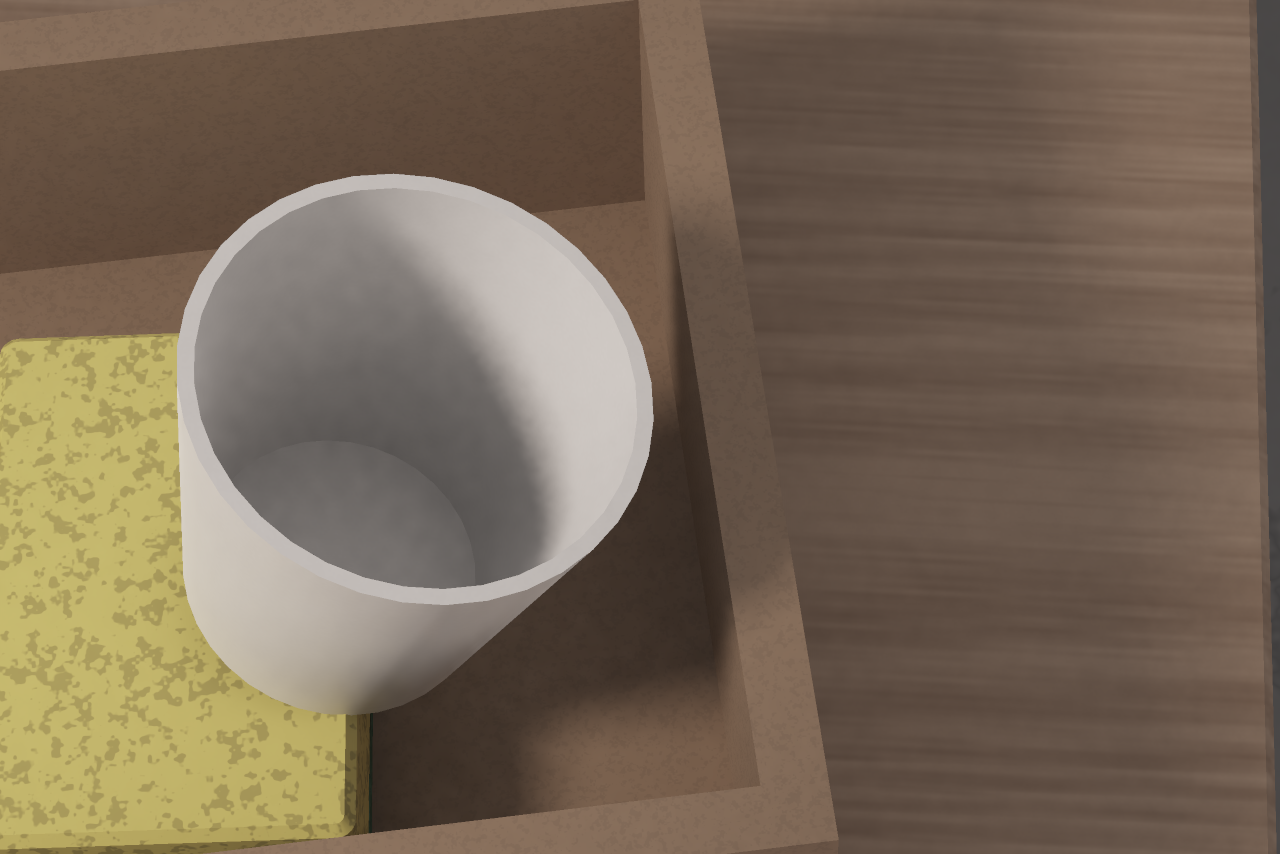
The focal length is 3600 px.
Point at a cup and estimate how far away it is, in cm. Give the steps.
Pixel: (395, 434)
Opposite edges: (407, 175), (424, 693)
Size in pixels = √((424 − 407)² + (693 − 175)²) = 518 px
Real size ≈ 9.9 cm
Depth = focal length × real size ÷ size in pixels = 3600 × 9.9 ÷ 518 = 68.8 cm
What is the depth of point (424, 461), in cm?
70.7
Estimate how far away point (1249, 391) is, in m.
0.765
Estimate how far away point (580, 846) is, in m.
0.633
